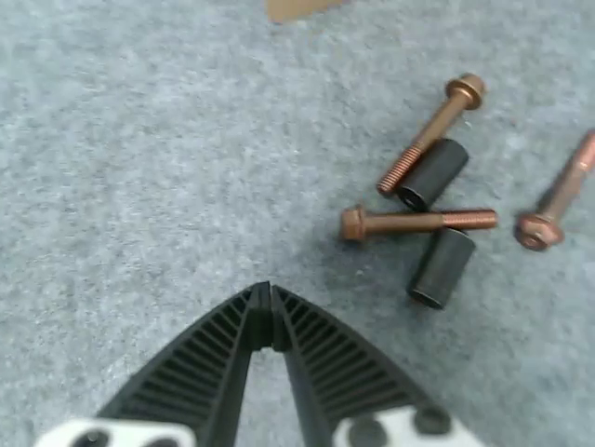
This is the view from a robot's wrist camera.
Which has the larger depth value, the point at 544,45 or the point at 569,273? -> point at 544,45
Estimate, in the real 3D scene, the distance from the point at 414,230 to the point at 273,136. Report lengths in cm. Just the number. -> 8.7
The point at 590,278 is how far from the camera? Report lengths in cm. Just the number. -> 19.7
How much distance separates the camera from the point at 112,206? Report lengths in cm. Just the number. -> 21.4
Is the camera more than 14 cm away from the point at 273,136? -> Yes
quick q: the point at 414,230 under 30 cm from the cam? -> Yes
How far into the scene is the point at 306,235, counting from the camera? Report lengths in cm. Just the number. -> 20.7
